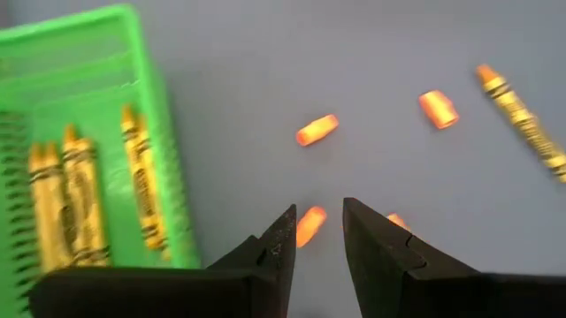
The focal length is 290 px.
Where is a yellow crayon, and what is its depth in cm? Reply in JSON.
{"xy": [522, 117], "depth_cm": 18.1}
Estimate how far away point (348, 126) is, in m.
0.186
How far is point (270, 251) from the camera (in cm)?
6.5
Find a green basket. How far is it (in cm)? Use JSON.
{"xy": [77, 70], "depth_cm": 16.3}
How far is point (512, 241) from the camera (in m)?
0.174
